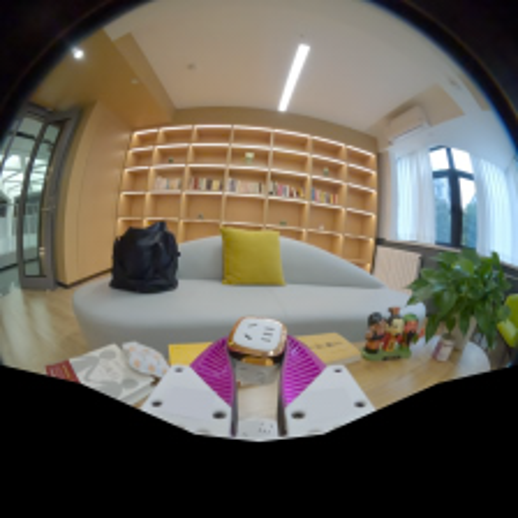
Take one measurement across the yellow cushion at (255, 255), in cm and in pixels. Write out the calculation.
Physical size ≈ 34.0 cm
Edge pixels: (225, 255), (278, 255)
Size in the image = 278 - 225 = 53 px
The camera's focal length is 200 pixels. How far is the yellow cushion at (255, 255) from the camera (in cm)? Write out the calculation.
Depth = focal length * physical size / size in the image = 200 * 34.0 / 53 = 128.3 cm
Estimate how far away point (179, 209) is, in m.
2.641
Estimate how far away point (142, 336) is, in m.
0.615
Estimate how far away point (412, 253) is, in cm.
199.8
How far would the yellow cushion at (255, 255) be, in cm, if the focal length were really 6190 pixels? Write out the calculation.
Depth = focal length * physical size / size in the image = 6190 * 34.0 / 53 = 3970.9 cm
